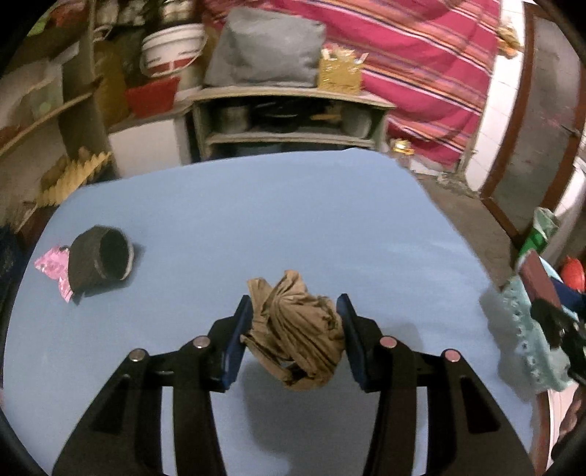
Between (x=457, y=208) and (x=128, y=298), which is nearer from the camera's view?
(x=128, y=298)

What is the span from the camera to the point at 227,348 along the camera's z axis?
0.073 metres

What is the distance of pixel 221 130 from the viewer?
0.830 metres

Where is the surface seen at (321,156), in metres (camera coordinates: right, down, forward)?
(0.048, -0.149, 0.375)

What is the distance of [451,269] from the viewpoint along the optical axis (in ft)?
0.721

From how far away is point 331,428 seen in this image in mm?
117

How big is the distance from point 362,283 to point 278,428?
5.86 inches

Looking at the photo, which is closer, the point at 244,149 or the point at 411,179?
the point at 411,179

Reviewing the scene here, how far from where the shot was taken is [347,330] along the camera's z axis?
0.090 meters

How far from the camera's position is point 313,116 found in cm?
82.6

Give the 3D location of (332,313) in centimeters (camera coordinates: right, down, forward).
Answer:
(1.8, 3.3, 9.8)

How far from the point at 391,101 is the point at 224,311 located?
52.19 inches

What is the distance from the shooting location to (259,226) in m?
0.252

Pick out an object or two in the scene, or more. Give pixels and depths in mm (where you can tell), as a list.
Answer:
- crumpled brown paper wad (297,331): 89 mm
- dark cardboard tube (101,258): 155 mm
- mint plastic basket (524,330)
- pink foil wrapper (51,264)
- blue table (275,212): 270 mm

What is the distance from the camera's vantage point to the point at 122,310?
167mm

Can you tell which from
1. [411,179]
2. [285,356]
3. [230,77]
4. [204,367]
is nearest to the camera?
[204,367]

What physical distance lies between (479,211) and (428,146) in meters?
0.621

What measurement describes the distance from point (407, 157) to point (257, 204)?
1.077 metres
